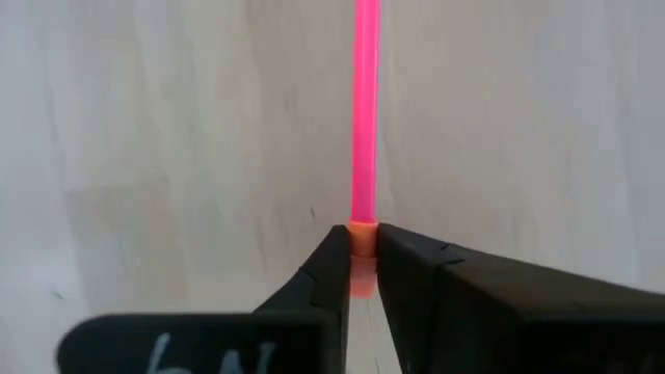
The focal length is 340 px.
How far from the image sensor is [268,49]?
14.0 cm

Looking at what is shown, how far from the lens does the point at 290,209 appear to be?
0.467 ft

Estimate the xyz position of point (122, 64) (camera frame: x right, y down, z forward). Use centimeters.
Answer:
(-9.2, -5.2, 14.4)

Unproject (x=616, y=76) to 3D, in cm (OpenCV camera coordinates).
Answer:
(11.5, -4.3, 13.3)

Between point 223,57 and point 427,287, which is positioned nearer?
point 427,287

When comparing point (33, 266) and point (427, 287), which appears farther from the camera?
point (33, 266)

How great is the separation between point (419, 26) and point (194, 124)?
103 millimetres

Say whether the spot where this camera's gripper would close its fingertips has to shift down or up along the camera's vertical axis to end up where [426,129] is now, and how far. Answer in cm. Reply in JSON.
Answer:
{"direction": "up", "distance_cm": 4.1}

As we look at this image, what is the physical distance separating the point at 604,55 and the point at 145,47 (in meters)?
0.191

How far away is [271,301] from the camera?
0.195ft

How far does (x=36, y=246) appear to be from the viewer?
149mm

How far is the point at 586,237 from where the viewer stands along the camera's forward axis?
0.447ft

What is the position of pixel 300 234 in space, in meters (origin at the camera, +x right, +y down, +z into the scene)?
(-0.014, 0.021, 0.143)

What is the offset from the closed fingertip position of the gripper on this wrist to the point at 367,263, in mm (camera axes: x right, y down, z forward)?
(0, 5, -9)

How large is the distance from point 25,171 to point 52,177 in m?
0.013

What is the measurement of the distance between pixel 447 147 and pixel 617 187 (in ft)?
0.235

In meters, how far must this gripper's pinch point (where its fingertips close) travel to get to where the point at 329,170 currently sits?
0.041

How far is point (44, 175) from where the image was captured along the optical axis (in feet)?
0.485

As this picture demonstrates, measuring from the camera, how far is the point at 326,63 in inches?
5.47

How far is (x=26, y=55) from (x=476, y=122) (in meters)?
0.197

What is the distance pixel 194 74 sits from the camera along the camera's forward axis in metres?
0.142

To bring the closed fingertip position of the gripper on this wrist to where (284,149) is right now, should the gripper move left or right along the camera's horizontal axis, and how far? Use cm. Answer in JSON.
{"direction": "left", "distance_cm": 3.1}

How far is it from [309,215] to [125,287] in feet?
0.294

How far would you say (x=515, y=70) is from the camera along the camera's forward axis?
135 mm

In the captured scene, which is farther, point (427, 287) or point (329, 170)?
point (329, 170)
